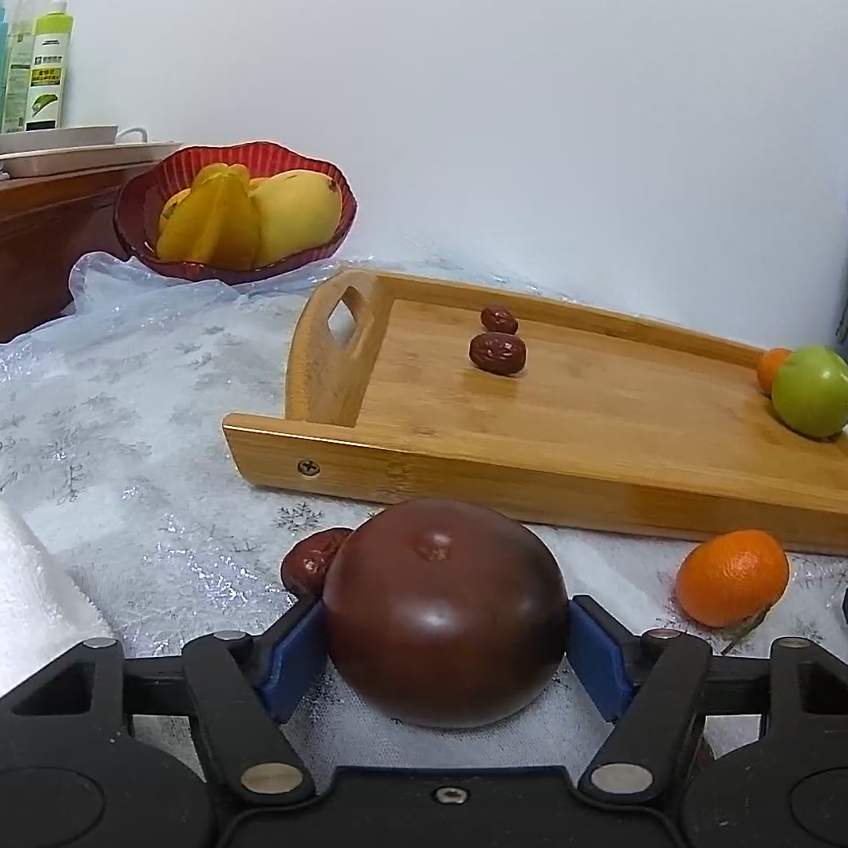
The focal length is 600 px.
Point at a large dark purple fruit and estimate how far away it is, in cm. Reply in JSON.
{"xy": [446, 601], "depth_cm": 12.6}
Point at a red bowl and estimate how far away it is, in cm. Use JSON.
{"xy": [140, 205], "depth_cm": 45.2}
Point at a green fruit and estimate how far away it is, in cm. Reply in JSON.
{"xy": [814, 384], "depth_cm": 31.7}
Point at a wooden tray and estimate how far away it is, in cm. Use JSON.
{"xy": [628, 424], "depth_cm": 29.8}
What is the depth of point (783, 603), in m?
0.207
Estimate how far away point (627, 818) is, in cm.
5.3
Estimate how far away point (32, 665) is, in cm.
10.3
